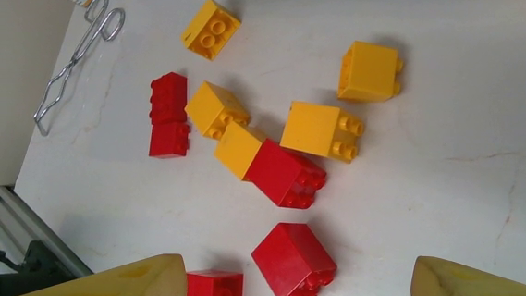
Vertical direction only, in the image: which way is the red lego seen at x=294, y=264 from the yellow lego seen at x=321, y=129, up or down? Answer: Down
Is the robot's gripper left of the yellow lego seen at x=321, y=129 in this frame? Answer: Yes
Is 20 cm of forward travel enough to carry the fingertips beyond the point where they line up with the yellow lego seen at x=321, y=129? Answer: Yes
